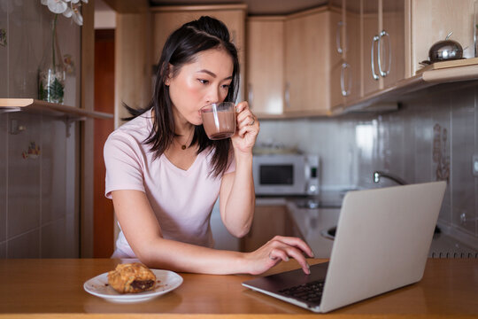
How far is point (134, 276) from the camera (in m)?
0.840
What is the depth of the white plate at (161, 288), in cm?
85.9
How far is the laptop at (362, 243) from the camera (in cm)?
80.8
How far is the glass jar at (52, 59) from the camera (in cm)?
154.8
